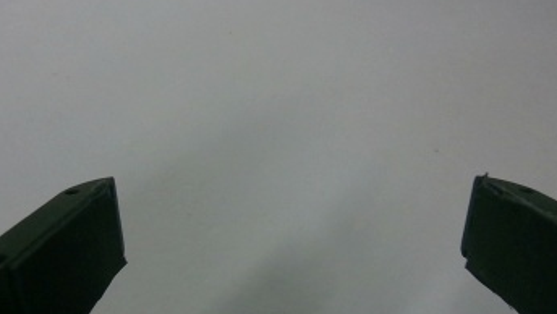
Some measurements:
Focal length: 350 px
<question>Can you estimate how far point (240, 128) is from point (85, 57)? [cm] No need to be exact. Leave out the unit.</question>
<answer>12</answer>
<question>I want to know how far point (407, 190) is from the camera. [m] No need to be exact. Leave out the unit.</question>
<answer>0.17</answer>
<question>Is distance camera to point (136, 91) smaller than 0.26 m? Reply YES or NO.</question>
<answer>YES</answer>
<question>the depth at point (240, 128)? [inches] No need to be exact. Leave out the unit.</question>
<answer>7</answer>
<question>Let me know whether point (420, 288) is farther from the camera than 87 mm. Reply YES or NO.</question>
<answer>YES</answer>
